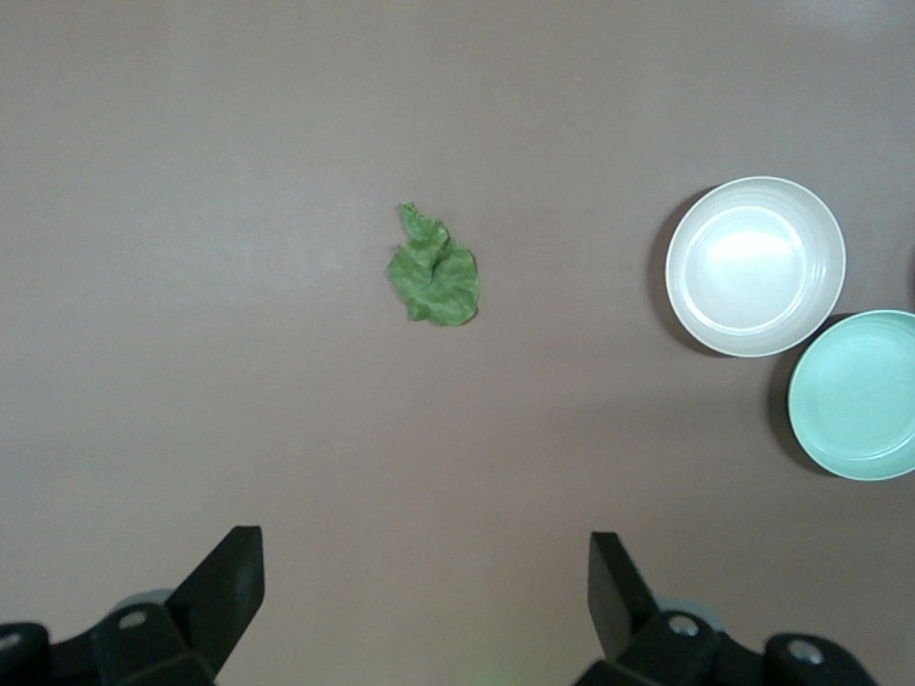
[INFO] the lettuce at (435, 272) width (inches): 4
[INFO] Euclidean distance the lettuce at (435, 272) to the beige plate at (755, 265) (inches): 14
